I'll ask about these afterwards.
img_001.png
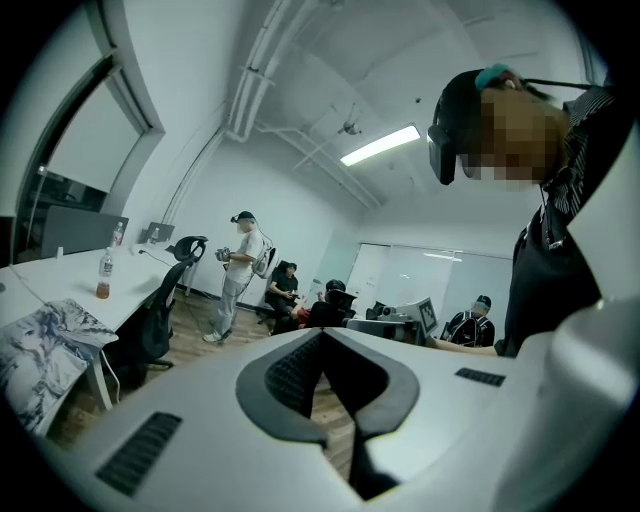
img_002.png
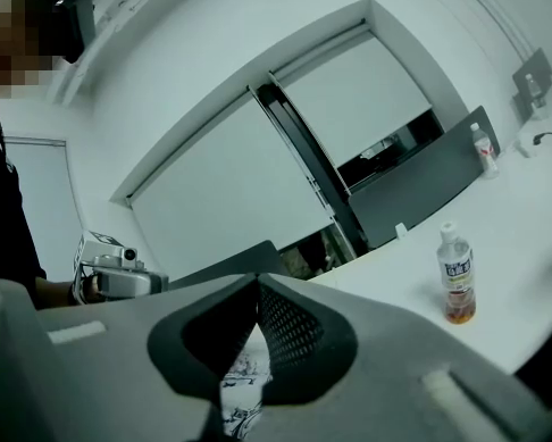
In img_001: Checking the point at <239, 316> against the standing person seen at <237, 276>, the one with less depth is the standing person seen at <237, 276>.
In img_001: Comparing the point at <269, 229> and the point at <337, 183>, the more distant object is the point at <337, 183>.
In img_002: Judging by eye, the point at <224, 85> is 0.7 m from the camera.
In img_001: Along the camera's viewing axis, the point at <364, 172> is 3.0 m out.
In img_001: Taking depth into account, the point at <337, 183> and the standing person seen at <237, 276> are 2.9 m apart.
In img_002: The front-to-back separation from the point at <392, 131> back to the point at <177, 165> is 0.2 m.
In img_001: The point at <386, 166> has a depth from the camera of 2.6 m.
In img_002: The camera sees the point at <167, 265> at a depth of 1.1 m.
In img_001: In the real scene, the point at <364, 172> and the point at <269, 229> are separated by 2.3 m, point to point.
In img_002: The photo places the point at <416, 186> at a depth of 0.5 m.
